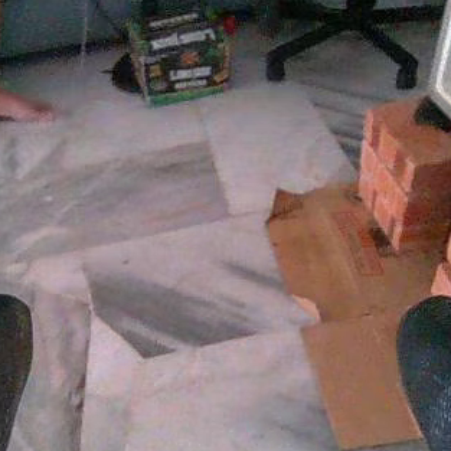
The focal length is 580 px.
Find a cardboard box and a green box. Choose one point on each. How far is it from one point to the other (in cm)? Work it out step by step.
Cardboard box: pixel (336, 258), depth ≈ 106.0 cm
Green box: pixel (182, 62), depth ≈ 144.1 cm
Difference across the image ≈ 58.5 cm
Depth difference = 144.1 - 106.0 = 38.1 cm
Straight-line distance = √(difference across the image² + depth difference²) = √(58.5² + 38.1²) = 69.8 cm
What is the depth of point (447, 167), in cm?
92.6
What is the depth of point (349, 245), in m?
1.074
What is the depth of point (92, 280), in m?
1.115
